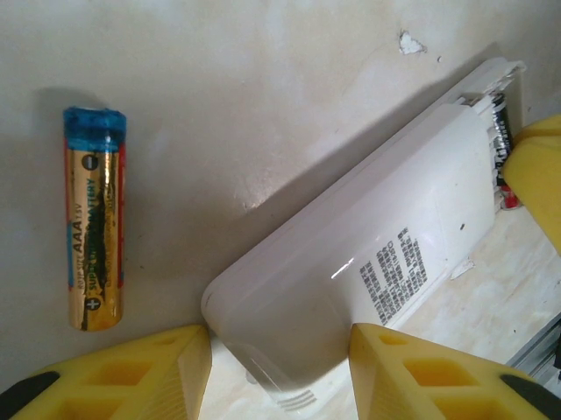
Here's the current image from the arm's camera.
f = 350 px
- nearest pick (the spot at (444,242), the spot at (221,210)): the spot at (221,210)
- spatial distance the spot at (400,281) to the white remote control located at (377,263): 13 mm
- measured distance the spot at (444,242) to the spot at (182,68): 88 mm
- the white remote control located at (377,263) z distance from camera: 91 mm
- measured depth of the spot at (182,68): 70 mm
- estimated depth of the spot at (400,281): 98 mm
